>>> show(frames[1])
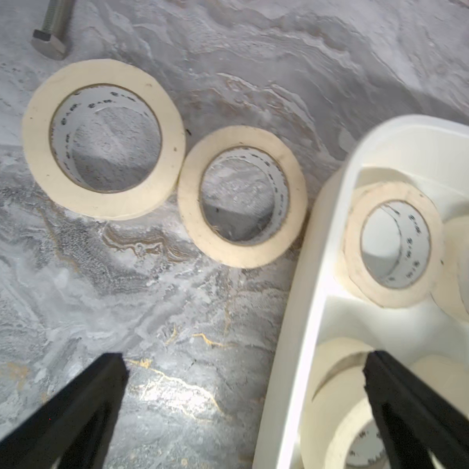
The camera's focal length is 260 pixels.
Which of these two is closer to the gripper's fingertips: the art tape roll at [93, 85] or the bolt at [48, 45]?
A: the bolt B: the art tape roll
B
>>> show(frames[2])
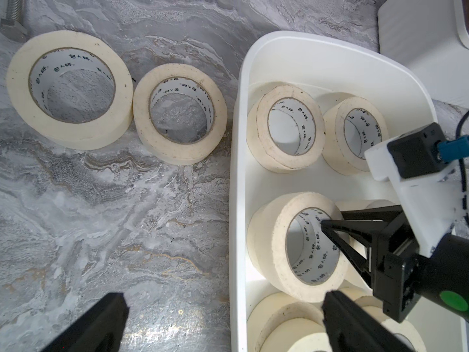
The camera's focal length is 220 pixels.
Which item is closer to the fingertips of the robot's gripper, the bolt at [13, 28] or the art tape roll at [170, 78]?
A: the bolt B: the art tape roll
B
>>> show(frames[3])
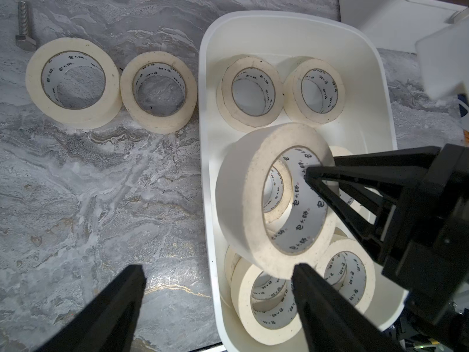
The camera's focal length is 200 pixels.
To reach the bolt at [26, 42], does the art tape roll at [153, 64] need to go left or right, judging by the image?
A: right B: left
B
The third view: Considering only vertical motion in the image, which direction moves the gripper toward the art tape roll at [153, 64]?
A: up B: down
A
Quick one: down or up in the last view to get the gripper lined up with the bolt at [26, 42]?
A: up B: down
A
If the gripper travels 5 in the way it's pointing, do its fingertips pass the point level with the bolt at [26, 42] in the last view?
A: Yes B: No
B
